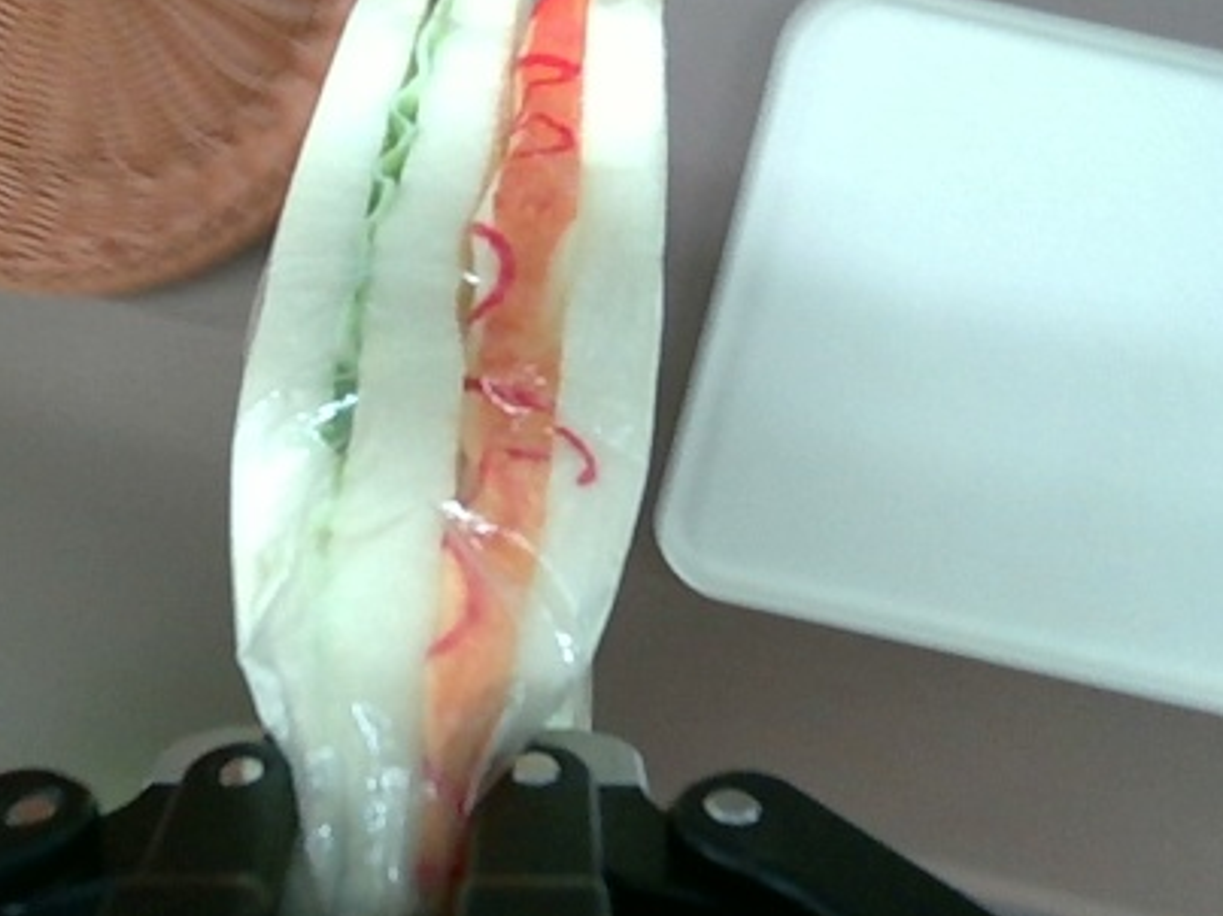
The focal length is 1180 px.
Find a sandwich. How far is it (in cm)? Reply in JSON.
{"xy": [459, 468], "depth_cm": 13.3}
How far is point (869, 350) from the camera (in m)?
0.49
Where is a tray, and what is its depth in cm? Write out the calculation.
Position in the image: (1112, 389)
Edge pixels: (1056, 675), (1198, 51)
Span in the image = √((1198 - 1056)² + (675 - 51)²) = 640 px
Actual span ≈ 27.3 cm
Depth = focal length × actual span / span in the image = 1180 × 27.3 / 640 = 50.3 cm
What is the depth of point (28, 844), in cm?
10.3
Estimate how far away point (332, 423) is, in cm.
13.8
